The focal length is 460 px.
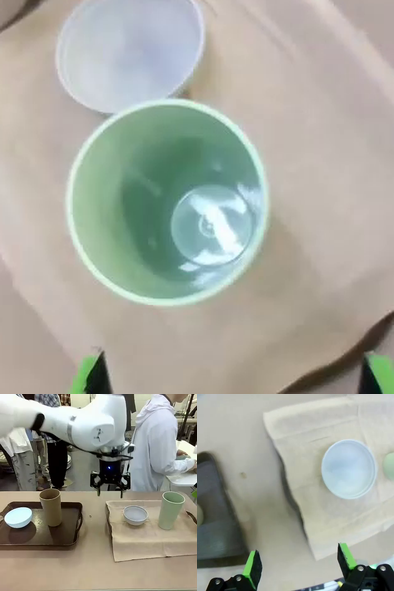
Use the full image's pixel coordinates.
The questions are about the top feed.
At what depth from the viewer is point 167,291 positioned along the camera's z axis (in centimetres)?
20.2

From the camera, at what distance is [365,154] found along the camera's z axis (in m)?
0.329

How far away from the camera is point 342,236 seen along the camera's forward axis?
324 mm

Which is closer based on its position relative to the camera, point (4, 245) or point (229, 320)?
point (229, 320)

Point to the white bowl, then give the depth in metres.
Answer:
(129, 43), 0.344 metres

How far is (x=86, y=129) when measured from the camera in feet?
1.196

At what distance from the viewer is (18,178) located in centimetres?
36.4

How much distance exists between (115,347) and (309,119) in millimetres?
230

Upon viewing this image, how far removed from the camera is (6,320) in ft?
1.208

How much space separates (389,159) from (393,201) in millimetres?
32

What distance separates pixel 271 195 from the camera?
0.337 metres

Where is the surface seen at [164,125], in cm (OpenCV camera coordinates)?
(-1.5, -3.4, 21.5)

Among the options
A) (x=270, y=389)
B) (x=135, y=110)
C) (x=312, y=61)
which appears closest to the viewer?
(x=135, y=110)

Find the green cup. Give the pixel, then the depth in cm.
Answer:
(167, 203), 32.4 cm

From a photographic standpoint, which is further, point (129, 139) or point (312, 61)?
point (312, 61)

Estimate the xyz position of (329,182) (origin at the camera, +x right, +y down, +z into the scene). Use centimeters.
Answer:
(9.9, -1.2, 33.2)

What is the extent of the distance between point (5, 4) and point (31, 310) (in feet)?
0.987

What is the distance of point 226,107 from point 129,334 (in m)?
0.190

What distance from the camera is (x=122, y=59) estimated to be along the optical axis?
34.3cm
